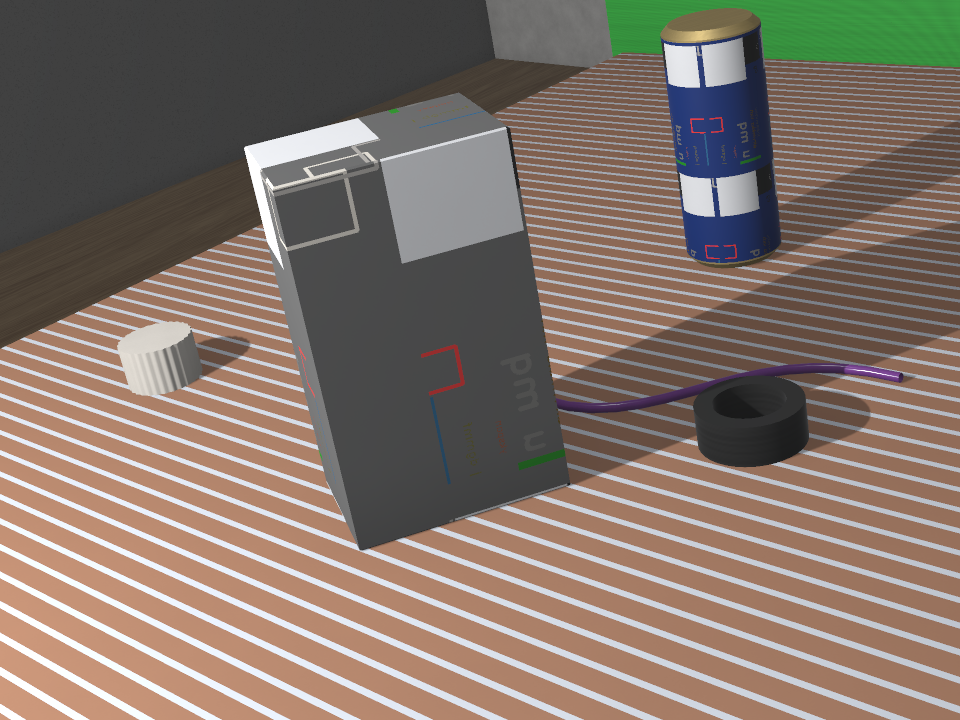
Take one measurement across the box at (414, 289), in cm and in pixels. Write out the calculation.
True size ≈ 17.3 cm
Endpoints: (371, 115), (470, 515)
Size in pixels = √((470 − 371)² + (515 − 115)²) = 412 px
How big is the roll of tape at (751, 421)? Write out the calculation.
True size ≈ 4.7 cm
Endpoints: (696, 426), (807, 416)
Size in pixels = √((807 − 696)² + (426 − 416)²) = 111 px
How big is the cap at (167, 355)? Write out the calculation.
True size ≈ 4.0 cm
Endpoints: (124, 368), (196, 348)
Size in pixels = √((196 − 124)² + (368 − 348)²) = 75 px
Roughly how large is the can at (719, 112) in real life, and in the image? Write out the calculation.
True size ≈ 13.9 cm
Endpoints: (708, 10), (736, 266)
Size in pixels = √((736 − 708)² + (266 − 10)²) = 258 px
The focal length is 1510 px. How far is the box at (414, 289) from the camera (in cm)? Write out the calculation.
Distance from the camera = focal length × true size / size in pixels = 1510 × 17.3 / 412 = 63.4 cm
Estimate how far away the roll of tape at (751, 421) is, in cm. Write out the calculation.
Distance from the camera = focal length × true size / size in pixels = 1510 × 4.7 / 111 = 63.9 cm
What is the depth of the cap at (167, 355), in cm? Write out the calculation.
Distance from the camera = focal length × true size / size in pixels = 1510 × 4.0 / 75 = 80.5 cm
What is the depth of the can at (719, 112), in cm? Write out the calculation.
Distance from the camera = focal length × true size / size in pixels = 1510 × 13.9 / 258 = 81.4 cm
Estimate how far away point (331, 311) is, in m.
0.591
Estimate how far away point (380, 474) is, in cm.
62.3
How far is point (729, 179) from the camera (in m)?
0.812
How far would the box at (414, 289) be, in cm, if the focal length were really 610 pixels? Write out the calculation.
Distance from the camera = focal length × true size / size in pixels = 610 × 17.3 / 412 = 25.6 cm
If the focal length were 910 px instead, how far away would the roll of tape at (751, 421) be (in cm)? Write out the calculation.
Distance from the camera = focal length × true size / size in pixels = 910 × 4.7 / 111 = 38.5 cm
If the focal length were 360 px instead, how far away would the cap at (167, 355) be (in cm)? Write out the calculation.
Distance from the camera = focal length × true size / size in pixels = 360 × 4.0 / 75 = 19.2 cm
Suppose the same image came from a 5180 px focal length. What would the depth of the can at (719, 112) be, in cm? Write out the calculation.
Distance from the camera = focal length × true size / size in pixels = 5180 × 13.9 / 258 = 279.1 cm
